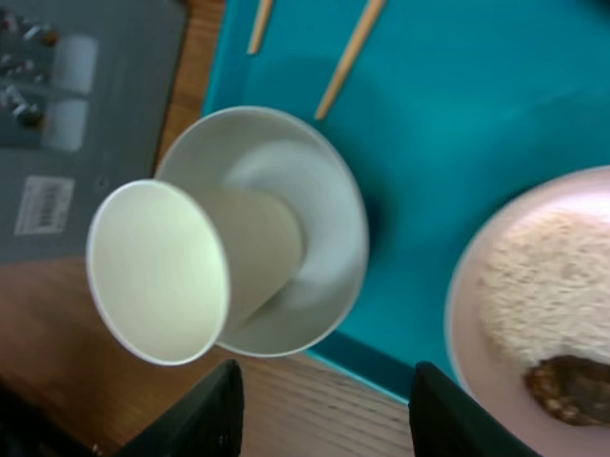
To grab the grey dish rack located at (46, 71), do I steer left or right?
left
To grab the teal tray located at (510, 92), do I steer left or right?
right
Determine whether the thin wooden chopstick located at (344, 70) is within 7 centimetres of the end-effector fingertips.
no
how much further does the gripper need to advance to be level with the teal tray
(in centimetres)
12.9
